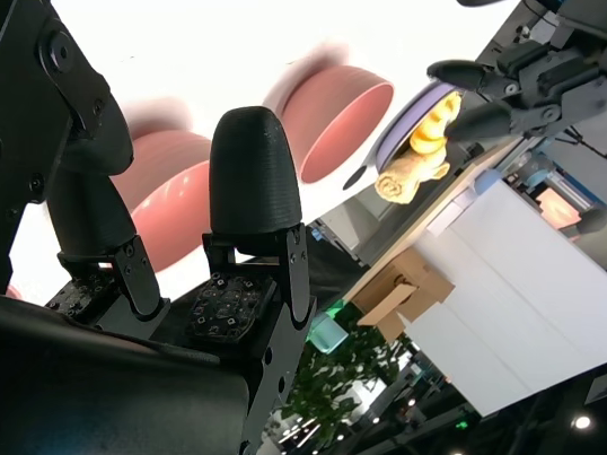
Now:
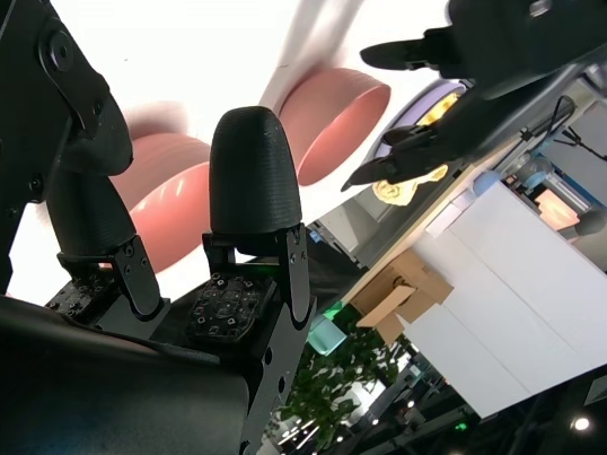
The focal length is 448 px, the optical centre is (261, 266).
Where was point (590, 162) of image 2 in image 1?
[592, 160]
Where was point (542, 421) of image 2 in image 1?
[542, 420]
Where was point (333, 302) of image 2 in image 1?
[334, 300]
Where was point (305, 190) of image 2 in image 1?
[307, 188]
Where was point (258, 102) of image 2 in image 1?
[262, 101]
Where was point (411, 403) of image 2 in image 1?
[411, 402]
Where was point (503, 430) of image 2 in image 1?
[504, 429]
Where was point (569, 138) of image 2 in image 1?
[570, 136]
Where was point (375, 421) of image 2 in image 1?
[375, 420]
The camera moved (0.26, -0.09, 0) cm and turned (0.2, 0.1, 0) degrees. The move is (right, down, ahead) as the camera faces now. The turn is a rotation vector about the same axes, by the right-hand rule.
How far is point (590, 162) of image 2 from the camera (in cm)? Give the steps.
In image 1: (592, 160)
Lens distortion: small
Without the rotation = (592, 160) rotated by (-0.2, -0.1, 0) degrees = (591, 162)
Shift in x = 591 - 590 = 1 px, too small to triangulate
Estimated depth ~ 302.1 cm
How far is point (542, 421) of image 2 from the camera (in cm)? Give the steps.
In image 1: (542, 420)
Lens distortion: small
Without the rotation = (542, 420) rotated by (-0.2, -0.1, 0) degrees = (541, 422)
Shift in x = 541 - 542 = -1 px, too small to triangulate
Estimated depth ~ 359.2 cm
